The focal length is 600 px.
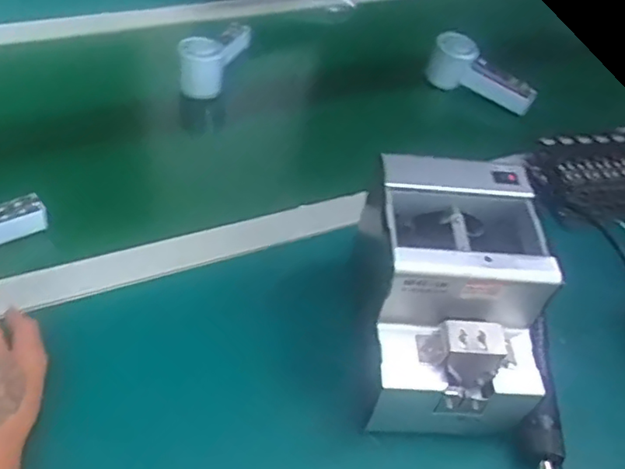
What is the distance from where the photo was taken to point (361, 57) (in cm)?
81.6

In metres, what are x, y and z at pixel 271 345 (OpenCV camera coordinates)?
(-0.039, 0.105, 0.574)

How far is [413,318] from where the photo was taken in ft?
1.487

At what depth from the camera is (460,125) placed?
807 millimetres

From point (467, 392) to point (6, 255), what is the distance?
0.448 metres

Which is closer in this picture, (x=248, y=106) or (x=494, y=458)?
(x=494, y=458)

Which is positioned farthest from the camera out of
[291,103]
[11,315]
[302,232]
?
[291,103]

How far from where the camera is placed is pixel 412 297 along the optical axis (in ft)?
1.416

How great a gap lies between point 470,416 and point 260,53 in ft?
2.281

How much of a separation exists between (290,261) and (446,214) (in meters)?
0.179

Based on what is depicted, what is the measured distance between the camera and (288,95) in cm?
100.6

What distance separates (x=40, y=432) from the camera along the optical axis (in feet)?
1.632

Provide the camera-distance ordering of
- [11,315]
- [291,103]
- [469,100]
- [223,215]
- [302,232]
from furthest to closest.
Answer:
[223,215], [291,103], [469,100], [302,232], [11,315]

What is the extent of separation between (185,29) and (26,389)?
599 millimetres

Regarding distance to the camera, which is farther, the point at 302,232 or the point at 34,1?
the point at 34,1

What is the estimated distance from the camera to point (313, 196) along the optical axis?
1.183 metres

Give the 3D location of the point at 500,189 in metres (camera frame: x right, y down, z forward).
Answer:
(0.146, -0.035, 0.468)

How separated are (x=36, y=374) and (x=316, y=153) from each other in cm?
71.6

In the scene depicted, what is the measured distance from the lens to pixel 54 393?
0.520m

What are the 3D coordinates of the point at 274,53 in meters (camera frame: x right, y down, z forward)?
(-0.059, -0.284, 0.944)

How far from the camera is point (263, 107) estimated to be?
1062mm

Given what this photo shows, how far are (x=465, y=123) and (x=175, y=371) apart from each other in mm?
491

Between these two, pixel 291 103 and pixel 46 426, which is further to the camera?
pixel 291 103
